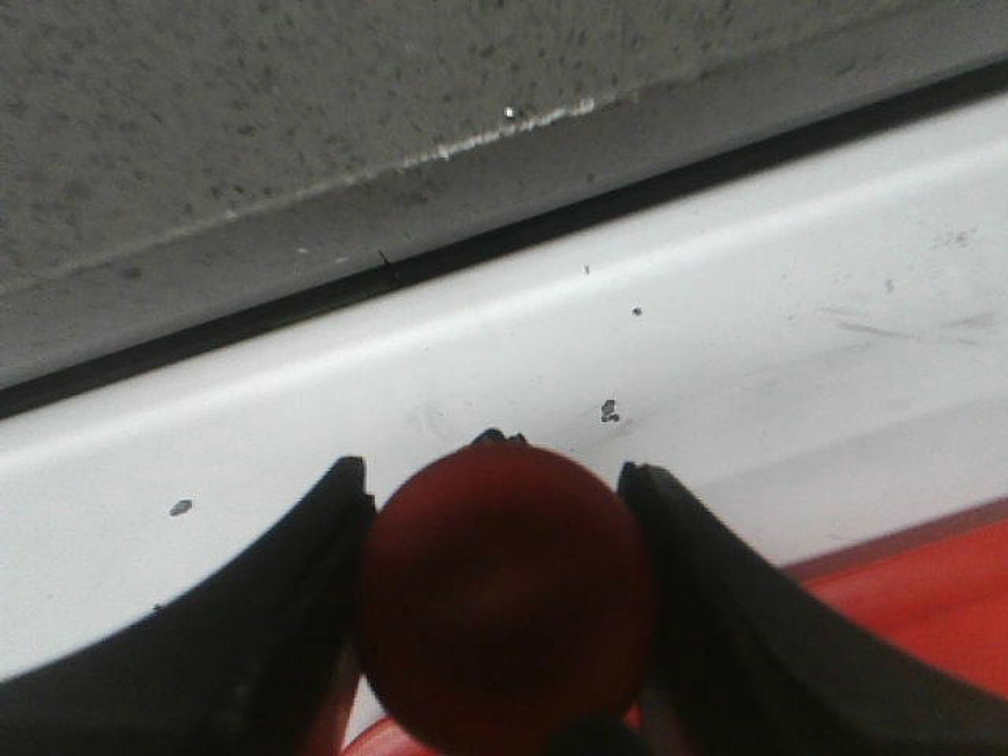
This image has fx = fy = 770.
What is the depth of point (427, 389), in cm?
26.2
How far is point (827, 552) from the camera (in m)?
0.237
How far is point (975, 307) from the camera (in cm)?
25.5
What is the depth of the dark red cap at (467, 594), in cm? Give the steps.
True size ≈ 3.7 cm
Opposite edges: (358, 594), (652, 594)
Apparent size = 652 - 358 = 294 px
Distance from the camera = focal length · true size / apparent size = 770 · 3.7 / 294 = 9.7 cm
